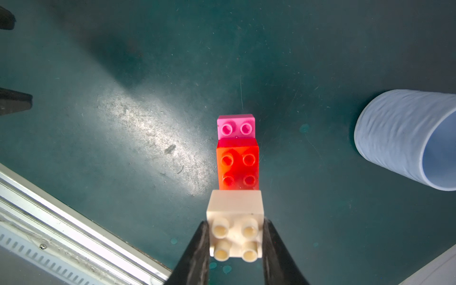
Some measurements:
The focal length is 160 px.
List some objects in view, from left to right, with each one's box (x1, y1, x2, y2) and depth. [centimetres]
- red toy block: [216, 138, 259, 190], 12.6 cm
- pink toy block: [217, 114, 255, 140], 13.3 cm

